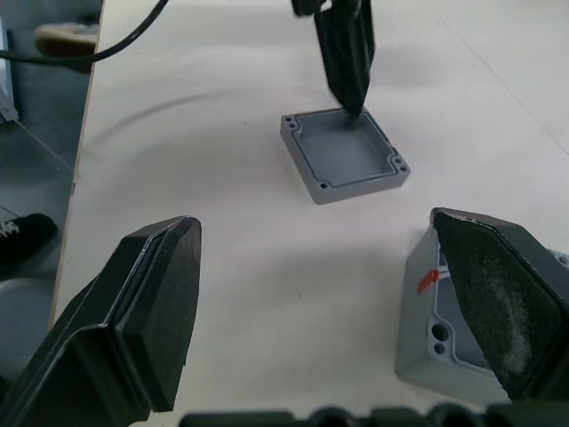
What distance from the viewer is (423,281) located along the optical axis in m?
0.171

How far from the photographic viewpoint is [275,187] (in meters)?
0.228

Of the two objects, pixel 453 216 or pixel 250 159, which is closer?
pixel 453 216

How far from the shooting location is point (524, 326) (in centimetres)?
6.5

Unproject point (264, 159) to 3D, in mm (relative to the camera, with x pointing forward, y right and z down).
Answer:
(241, -14, -35)

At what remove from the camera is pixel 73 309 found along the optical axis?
60mm

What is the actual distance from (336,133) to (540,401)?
0.725 feet

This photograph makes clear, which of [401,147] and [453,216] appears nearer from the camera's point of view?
[453,216]

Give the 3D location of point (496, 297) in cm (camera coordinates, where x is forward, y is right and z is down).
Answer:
(7.3, 4.5, 1.8)

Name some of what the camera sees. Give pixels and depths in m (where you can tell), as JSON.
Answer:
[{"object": "lid", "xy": [346, 154], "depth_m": 0.251}, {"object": "box", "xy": [462, 338]}]

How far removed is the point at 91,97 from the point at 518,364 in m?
0.295

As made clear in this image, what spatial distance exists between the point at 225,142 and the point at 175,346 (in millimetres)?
191

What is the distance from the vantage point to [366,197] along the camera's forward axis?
23.2 cm

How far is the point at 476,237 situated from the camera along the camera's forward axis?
0.080 meters

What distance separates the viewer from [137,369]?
2.41 inches

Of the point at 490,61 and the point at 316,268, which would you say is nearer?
the point at 316,268

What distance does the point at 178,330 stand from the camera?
0.073 metres
